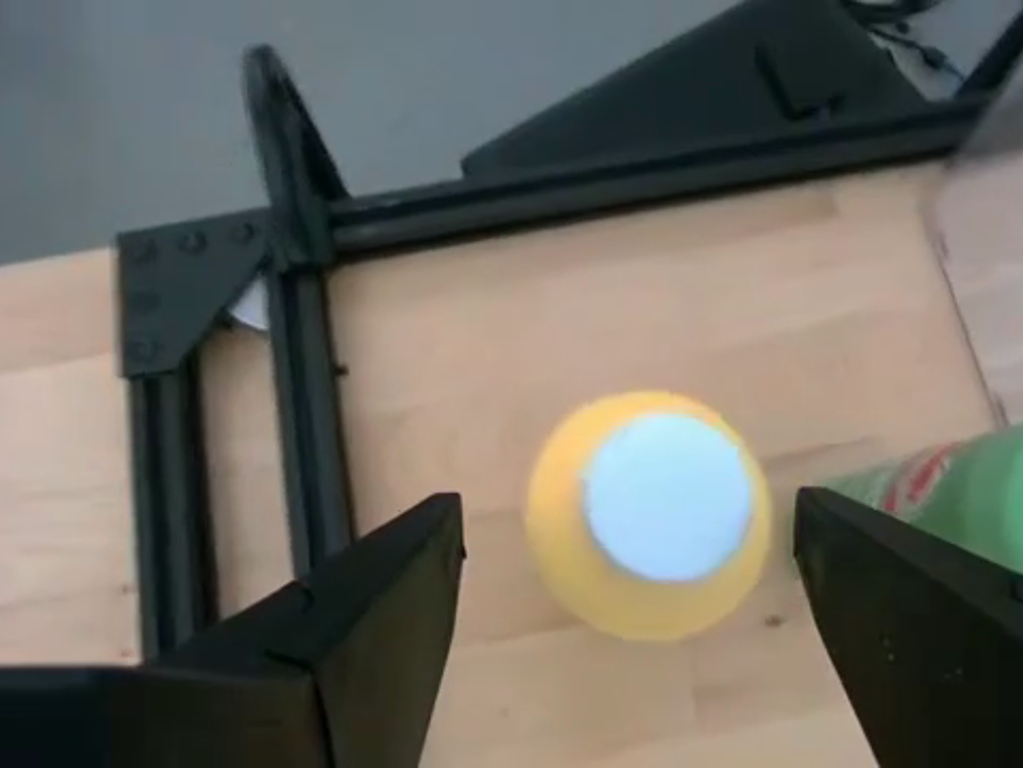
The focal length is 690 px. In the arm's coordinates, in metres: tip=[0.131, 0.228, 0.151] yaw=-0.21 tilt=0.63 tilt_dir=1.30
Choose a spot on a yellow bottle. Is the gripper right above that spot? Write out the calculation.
Yellow bottle: pixel (651, 515)
Going straight down, the gripper lands at: (623, 511)
Error right in the image ~ 0.003 m
Error up in the image ~ -0.001 m
Image right, in the arm's axes = (cos(yaw), sin(yaw)) = (cos(-0.21), sin(-0.21)) = (0.978, -0.208)
Image up, in the arm's axes = (-sin(yaw), cos(yaw)) = (0.208, 0.978)
Move = error right * image right + error up * image up = 0.003 * (0.978, -0.208) + (-0.001) * (0.208, 0.978) = (0.003, -0.002) m
Target = tip + move = (0.131, 0.228) + (0.003, -0.002) = (0.134, 0.226) m
Length of the move = sqrt(0.003**2 + (-0.002)**2) = 0.004 m
Lined up (within 0.02 m)? 0.004 < 0.02, so yes
